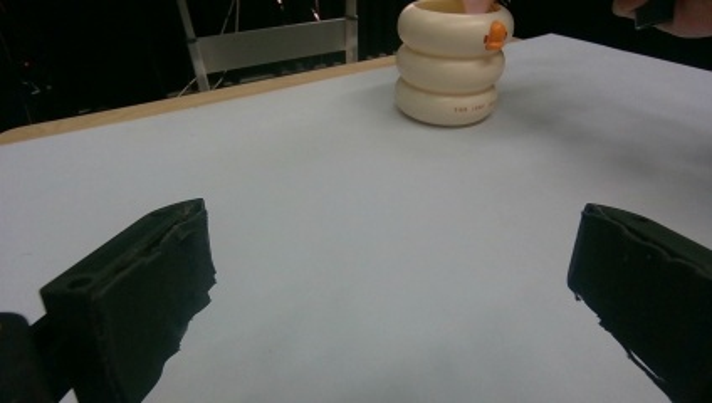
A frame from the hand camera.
> How far away from the viewer does the spot at (141, 76) sit?
149.1 cm
> Please estimate how far the spot at (141, 76) lies from the spot at (521, 244).
169.2 cm
> Given the spot at (314, 128) and the spot at (679, 209), return the one closer to the camera.
the spot at (679, 209)
> Find the distance between the spot at (182, 237) and the camera.
7.7 cm
